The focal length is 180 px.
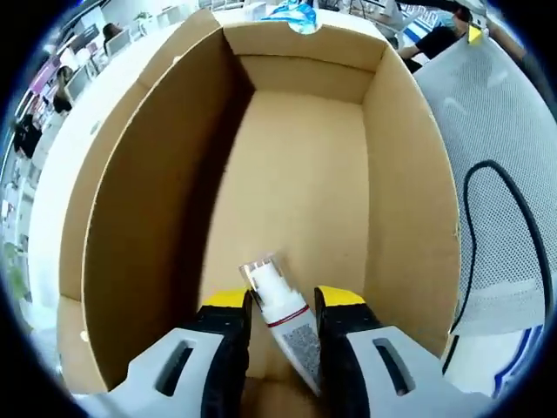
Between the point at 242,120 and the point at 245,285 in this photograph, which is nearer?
the point at 245,285

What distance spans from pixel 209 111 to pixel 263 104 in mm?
64

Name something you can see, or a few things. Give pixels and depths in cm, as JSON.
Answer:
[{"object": "white tube", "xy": [285, 324], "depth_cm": 9.2}, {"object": "open shoe box", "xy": [296, 183], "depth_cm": 14.7}]

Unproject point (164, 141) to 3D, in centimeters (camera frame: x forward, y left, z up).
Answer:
(9.3, 7.6, 4.2)

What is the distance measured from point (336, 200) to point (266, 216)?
0.06 m

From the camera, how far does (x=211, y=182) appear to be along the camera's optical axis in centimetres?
14.6

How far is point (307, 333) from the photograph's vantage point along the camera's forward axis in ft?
0.29

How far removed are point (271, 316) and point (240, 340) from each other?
4.0cm

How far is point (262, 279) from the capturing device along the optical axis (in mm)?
111

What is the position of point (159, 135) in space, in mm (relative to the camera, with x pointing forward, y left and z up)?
(86, 76, 44)

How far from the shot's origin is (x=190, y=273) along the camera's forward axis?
124 mm

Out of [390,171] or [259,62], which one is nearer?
[390,171]

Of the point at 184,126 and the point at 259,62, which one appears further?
the point at 259,62

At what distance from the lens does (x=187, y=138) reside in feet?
0.38

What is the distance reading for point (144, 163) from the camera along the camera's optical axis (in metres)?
0.08

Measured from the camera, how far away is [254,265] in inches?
4.58

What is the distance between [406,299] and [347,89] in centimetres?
19.5

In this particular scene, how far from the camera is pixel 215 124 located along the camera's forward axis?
0.15 metres
